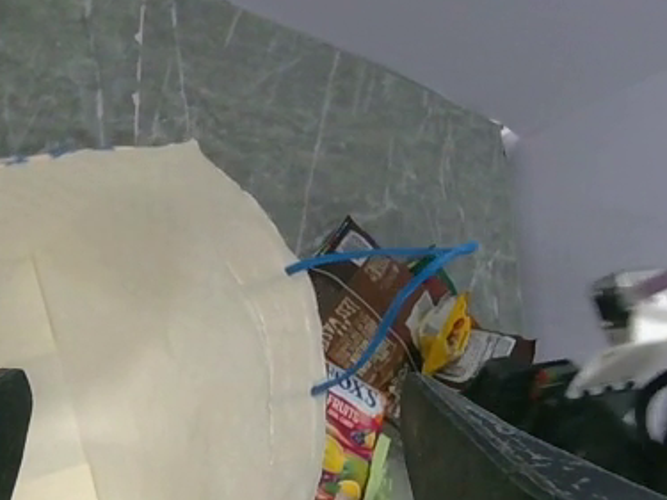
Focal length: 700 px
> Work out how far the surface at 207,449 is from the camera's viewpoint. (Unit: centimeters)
45.6 cm.
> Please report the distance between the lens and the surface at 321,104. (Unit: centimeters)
87.3 cm.
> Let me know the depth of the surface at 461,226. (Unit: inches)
38.7 in.
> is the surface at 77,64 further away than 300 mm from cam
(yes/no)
Yes.
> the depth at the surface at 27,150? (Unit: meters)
0.604 m.
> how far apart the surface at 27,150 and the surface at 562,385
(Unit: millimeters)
479 mm.
